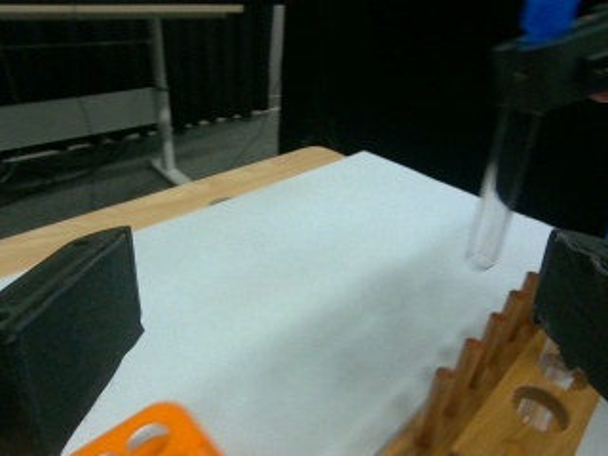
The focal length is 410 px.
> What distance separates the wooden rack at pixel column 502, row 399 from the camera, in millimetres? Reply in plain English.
The depth is 180 millimetres.
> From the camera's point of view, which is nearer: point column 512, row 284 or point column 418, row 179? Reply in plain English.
Going with point column 512, row 284.
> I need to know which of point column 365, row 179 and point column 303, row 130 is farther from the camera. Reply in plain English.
Point column 303, row 130 is farther.
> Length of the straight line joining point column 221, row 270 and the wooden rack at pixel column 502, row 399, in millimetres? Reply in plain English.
256 millimetres or so.
